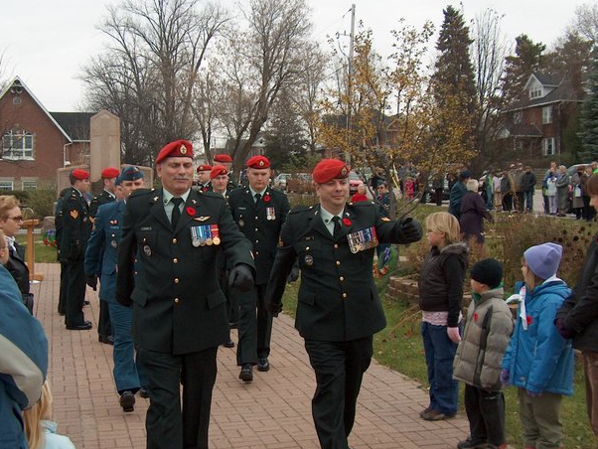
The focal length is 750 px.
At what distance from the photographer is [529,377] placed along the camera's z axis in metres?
4.89

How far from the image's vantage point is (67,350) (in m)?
9.31

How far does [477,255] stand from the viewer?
10748mm

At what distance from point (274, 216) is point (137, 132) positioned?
41408 mm

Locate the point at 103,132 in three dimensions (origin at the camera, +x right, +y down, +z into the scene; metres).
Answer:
(-4.56, -2.15, 17.34)

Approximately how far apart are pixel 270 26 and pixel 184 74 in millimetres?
6673

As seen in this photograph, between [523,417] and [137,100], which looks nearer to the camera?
[523,417]

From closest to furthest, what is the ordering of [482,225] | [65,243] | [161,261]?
[161,261], [65,243], [482,225]

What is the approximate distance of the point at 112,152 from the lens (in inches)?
693

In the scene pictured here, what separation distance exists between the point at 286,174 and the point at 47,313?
30.4 metres

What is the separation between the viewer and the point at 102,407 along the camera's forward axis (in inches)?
271

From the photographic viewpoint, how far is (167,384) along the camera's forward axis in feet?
15.4

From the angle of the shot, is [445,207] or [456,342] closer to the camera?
[456,342]

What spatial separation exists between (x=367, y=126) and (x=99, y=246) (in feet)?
27.7

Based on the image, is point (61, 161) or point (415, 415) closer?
point (415, 415)

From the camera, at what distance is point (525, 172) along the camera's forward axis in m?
26.5

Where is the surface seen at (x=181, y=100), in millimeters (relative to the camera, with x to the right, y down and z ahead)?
(-7790, -8186, 49281)

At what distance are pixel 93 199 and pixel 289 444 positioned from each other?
6462 millimetres

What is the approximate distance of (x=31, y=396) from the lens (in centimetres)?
253

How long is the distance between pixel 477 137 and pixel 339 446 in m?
27.5

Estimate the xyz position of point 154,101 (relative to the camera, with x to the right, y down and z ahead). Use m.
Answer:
(-9.83, -8.35, 50.60)

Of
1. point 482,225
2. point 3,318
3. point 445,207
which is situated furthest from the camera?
point 445,207

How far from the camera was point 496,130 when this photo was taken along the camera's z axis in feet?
106
